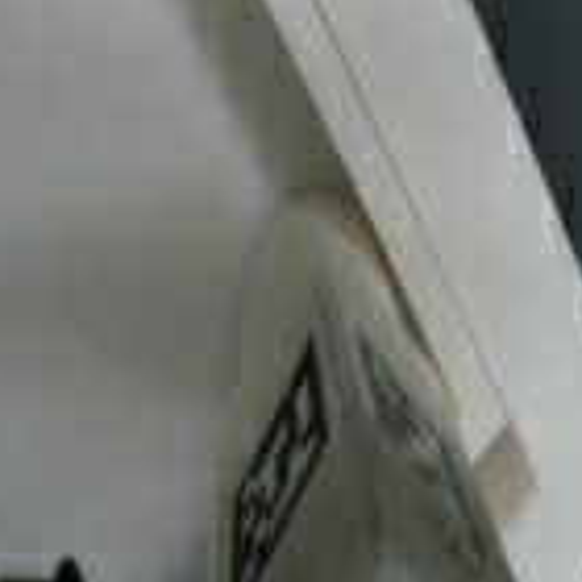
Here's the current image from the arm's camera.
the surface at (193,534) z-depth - 16 cm.
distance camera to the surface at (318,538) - 7 cm.
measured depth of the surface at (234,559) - 9 cm.
